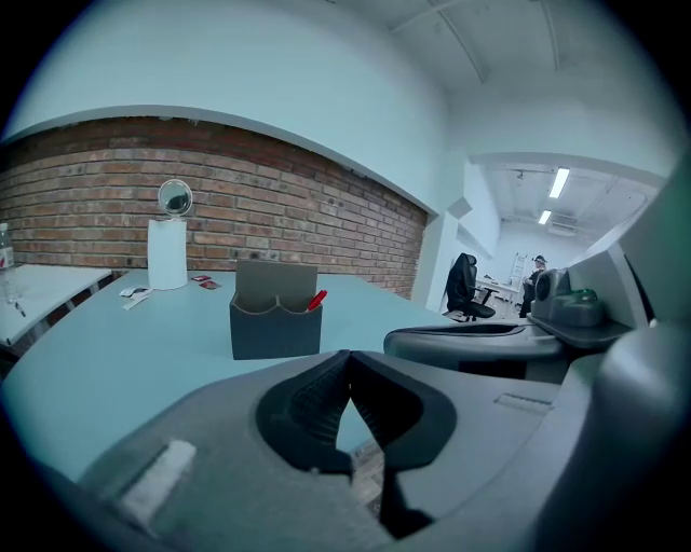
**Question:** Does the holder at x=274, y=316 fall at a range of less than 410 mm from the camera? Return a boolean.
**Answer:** true

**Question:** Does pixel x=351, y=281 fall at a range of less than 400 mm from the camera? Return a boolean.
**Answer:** false

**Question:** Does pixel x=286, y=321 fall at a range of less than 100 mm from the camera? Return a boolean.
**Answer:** false

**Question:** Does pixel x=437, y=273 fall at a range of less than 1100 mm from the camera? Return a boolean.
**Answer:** false

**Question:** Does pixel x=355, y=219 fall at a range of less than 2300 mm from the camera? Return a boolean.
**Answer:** true

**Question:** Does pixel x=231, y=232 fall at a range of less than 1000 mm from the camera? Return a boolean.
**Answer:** true

